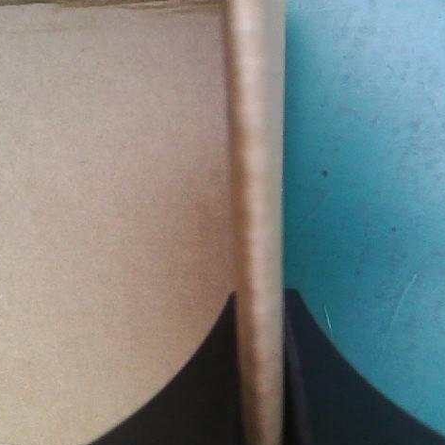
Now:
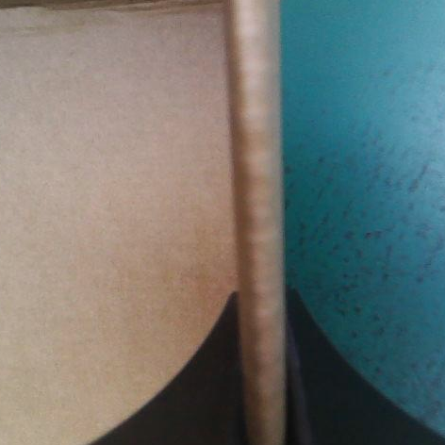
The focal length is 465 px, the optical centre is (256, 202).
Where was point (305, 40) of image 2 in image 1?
out of view
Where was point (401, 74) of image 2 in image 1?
out of view
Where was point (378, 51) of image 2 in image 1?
out of view
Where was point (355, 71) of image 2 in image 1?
out of view
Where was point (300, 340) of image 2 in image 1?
on the gripper
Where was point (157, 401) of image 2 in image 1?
on the gripper
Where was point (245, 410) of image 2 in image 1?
on the gripper
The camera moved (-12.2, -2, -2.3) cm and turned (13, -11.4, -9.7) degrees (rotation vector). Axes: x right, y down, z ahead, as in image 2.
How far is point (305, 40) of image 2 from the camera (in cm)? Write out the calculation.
Match in image 1: out of view, so can't triangulate
Estimated depth ≈ 26.0 cm
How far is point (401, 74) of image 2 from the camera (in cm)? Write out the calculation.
Match in image 1: out of view, so can't triangulate
Estimated depth ≈ 23.9 cm
